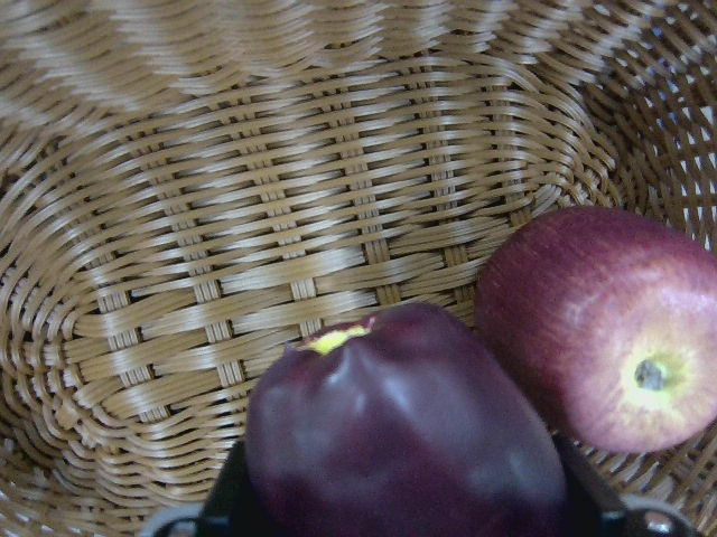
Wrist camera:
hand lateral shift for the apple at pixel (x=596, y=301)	Right 6 centimeters.
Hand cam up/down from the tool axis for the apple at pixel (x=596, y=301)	Up.
